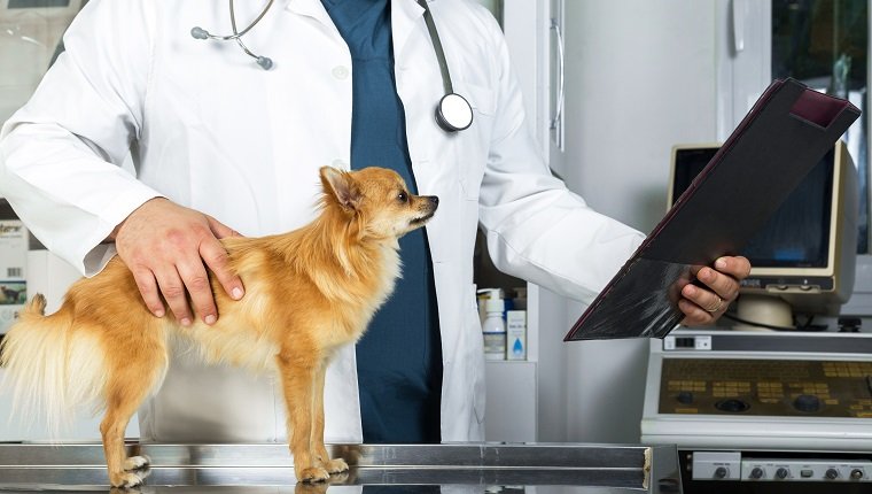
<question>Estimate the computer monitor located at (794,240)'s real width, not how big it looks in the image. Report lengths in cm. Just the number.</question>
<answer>33.5</answer>
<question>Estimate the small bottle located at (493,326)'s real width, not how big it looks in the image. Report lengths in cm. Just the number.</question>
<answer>3.7</answer>
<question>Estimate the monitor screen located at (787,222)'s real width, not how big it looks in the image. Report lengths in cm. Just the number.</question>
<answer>27.9</answer>
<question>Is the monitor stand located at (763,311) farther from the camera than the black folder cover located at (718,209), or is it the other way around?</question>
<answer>monitor stand</answer>
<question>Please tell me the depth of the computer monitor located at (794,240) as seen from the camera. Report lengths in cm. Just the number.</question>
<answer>233.6</answer>
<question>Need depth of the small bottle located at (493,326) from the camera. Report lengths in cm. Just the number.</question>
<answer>229.7</answer>
